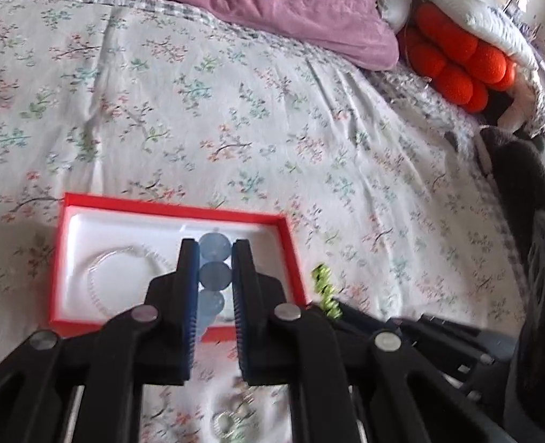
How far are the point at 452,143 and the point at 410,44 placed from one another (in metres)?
0.440

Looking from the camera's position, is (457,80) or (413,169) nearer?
(413,169)

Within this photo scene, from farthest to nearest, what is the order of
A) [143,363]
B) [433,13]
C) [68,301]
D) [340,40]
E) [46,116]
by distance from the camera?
[433,13]
[340,40]
[46,116]
[68,301]
[143,363]

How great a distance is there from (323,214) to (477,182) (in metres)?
0.385

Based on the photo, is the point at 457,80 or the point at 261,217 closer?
the point at 261,217

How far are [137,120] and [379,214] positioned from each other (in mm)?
315

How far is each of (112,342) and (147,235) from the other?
0.552 ft

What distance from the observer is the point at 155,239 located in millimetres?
230

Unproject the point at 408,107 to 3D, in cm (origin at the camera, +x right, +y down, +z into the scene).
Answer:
(29.5, -22.4, 62.4)

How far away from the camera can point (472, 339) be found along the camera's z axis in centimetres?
16.2

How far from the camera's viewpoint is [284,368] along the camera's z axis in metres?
0.075

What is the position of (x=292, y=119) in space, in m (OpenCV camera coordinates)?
(0.028, -0.131, 0.414)

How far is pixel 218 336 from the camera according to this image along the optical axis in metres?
0.232

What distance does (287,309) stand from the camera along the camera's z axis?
0.087m

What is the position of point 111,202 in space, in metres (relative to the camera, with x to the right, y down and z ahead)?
(-0.111, -0.011, 0.210)

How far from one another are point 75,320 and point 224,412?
0.420 ft

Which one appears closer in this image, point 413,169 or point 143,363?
point 143,363

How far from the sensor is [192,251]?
0.112 m

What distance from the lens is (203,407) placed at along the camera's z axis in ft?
0.698

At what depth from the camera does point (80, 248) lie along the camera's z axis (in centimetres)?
19.7

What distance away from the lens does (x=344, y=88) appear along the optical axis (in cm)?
50.9

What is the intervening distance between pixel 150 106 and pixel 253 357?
1.019ft

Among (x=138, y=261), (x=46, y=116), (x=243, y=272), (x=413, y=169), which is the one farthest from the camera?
(x=413, y=169)
